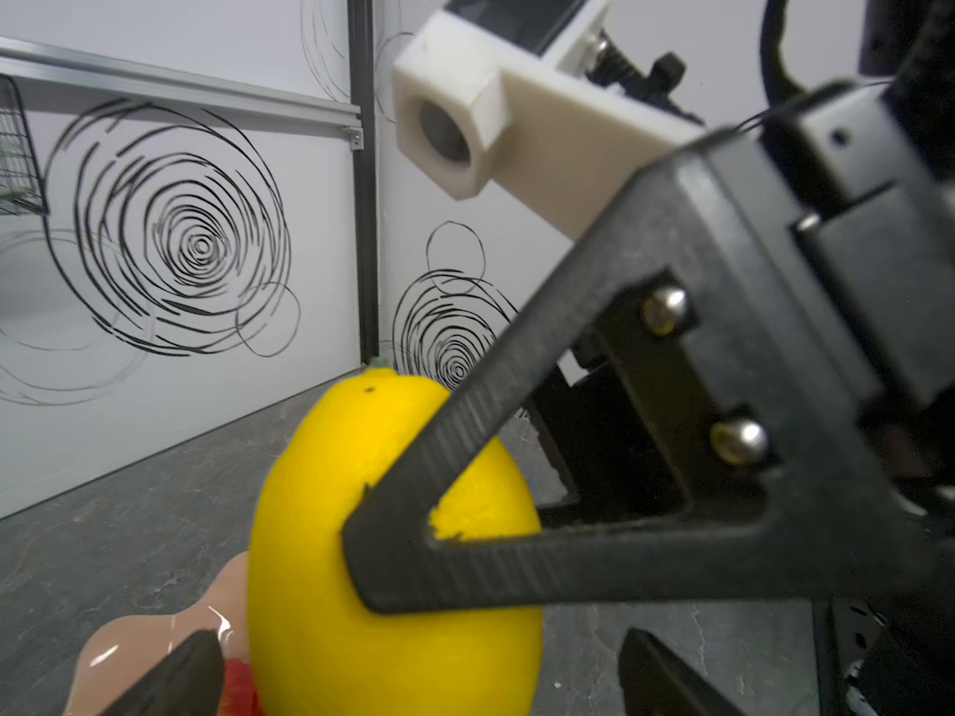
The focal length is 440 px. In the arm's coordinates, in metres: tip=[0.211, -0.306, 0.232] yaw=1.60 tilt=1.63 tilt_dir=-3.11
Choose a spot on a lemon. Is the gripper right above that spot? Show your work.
Lemon: at (395, 681)
Going straight down, the gripper lands at: (420, 652)
Error right in the picture ≈ -0.004 m
Error up in the picture ≈ -0.014 m
Picture right, in the arm's axes = (cos(yaw), sin(yaw)) = (cos(1.60), sin(1.60)) = (-0.029, 1.000)
Picture up, in the arm's axes = (-sin(yaw), cos(yaw)) = (-1.000, -0.029)
Move = error right × picture right + error up × picture up = -0.004 × (-0.029, 1.000) + (-0.014) × (-1.000, -0.029) = (0.014, -0.004) m
New position = tip + move = (0.211, -0.306) + (0.014, -0.004) = (0.225, -0.310) m
Distance to move = √(0.014² + (-0.004)²) = 0.015 m
Lined up (within 0.02 m)? 0.015 < 0.02, so yes
